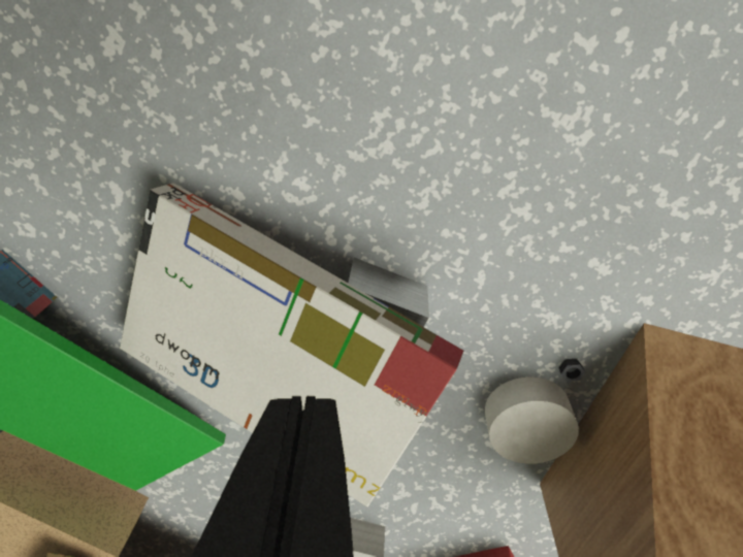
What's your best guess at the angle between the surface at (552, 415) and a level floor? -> Approximately 0°
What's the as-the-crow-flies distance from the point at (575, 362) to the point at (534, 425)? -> Approximately 35 mm
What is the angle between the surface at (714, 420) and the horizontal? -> Approximately 56°
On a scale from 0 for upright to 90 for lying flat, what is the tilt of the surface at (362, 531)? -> Approximately 0°
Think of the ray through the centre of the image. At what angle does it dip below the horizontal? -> Approximately 60°
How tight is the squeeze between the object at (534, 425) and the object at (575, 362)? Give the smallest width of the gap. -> Approximately 6 mm
